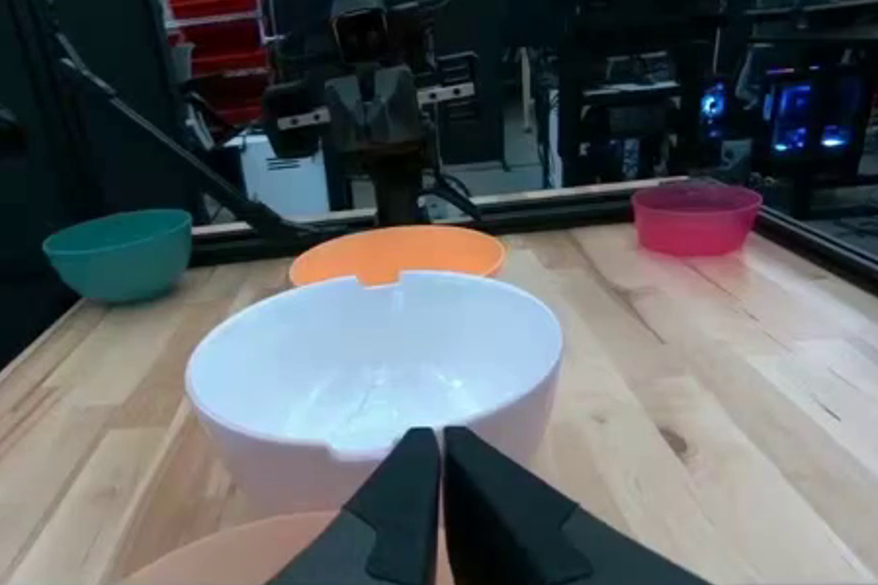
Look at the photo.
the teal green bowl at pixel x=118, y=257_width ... 5.0 inches.
